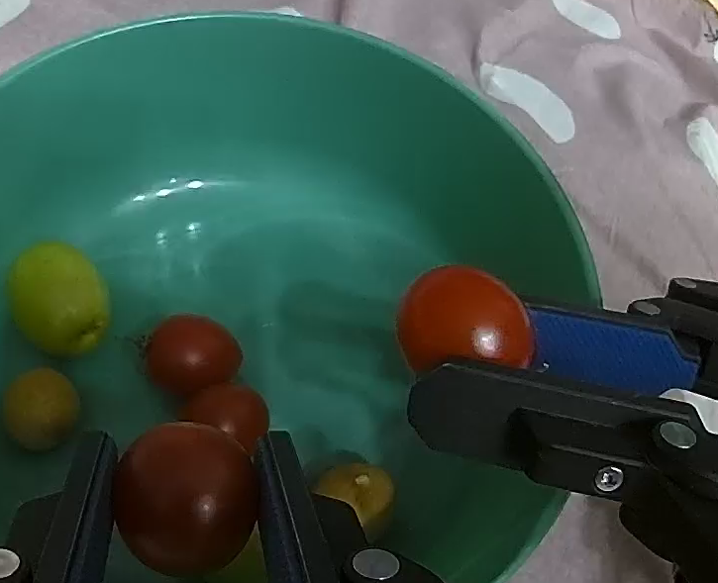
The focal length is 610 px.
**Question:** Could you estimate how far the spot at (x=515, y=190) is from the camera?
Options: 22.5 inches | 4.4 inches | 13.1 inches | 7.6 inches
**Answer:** 7.6 inches

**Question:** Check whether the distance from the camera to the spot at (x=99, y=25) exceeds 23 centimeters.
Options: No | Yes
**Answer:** Yes

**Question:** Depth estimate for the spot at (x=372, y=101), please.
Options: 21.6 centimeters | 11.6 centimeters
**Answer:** 21.6 centimeters

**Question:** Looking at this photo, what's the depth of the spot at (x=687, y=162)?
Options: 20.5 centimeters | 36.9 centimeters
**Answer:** 36.9 centimeters

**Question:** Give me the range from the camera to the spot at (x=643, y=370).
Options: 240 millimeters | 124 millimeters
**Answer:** 124 millimeters

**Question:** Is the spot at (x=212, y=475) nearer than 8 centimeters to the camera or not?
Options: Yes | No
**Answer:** No

